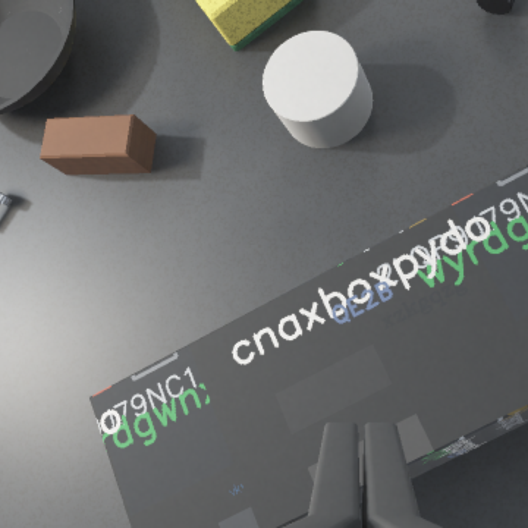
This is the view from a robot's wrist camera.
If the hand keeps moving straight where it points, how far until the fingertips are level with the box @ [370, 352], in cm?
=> 15.0 cm
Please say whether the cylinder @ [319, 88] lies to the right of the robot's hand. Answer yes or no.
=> no
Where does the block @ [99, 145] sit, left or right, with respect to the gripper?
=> left
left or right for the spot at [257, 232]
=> left
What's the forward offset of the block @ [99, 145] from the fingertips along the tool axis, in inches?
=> 11.9 in
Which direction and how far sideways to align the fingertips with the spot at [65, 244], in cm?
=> 16.6 cm to the left
